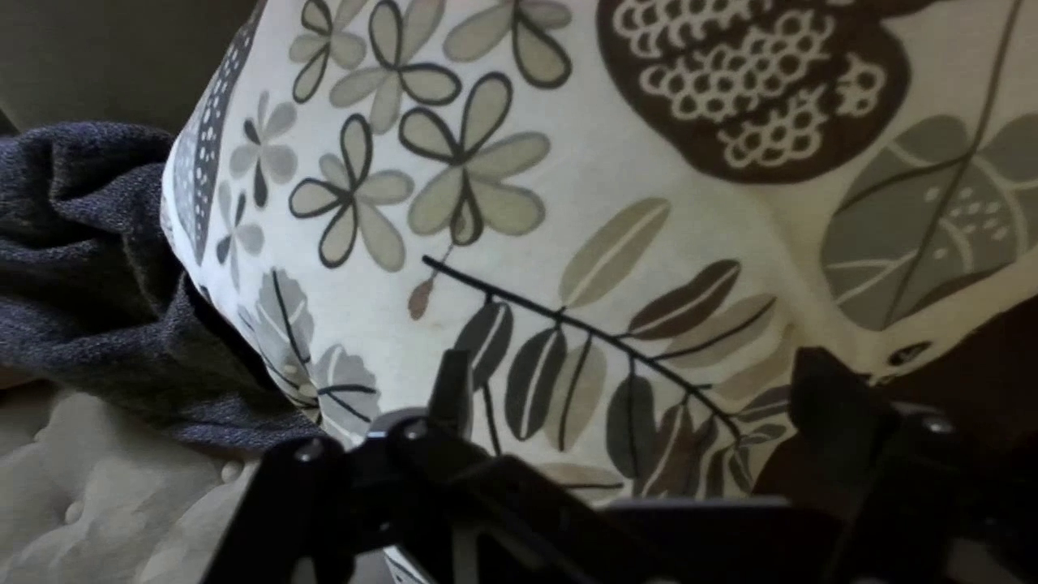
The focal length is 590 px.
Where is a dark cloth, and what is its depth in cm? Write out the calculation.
Pixel: (89, 268)
Edge pixels: (24, 132), (184, 442)
Size in pixels = √((184 − 24)² + (442 − 132)²) = 349 px
Physical size ≈ 25.7 cm
Depth = focal length × physical size ÷ size in pixels = 590 × 25.7 ÷ 349 = 43.4 cm
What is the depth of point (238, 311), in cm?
28.4
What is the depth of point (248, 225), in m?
0.256
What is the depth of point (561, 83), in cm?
19.5
